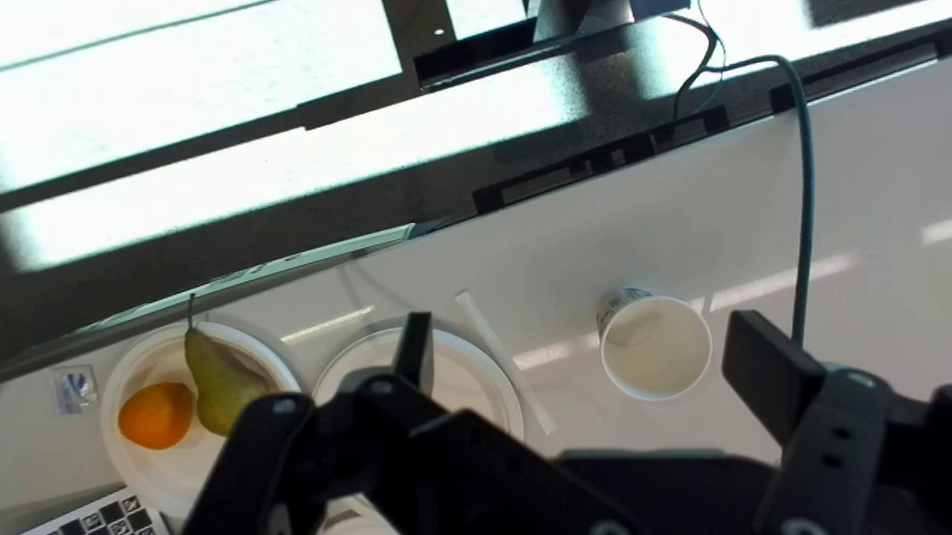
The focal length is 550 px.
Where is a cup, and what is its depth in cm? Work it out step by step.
Location: (655, 348)
Endpoints: (638, 398), (664, 296)
Size in pixels = √((664 − 638)² + (398 − 296)²) = 105 px
Actual size ≈ 9.3 cm
Depth = focal length × actual size / size in pixels = 550 × 9.3 / 105 = 48.7 cm
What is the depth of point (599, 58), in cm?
136.5
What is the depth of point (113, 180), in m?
1.494
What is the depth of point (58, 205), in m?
1.515
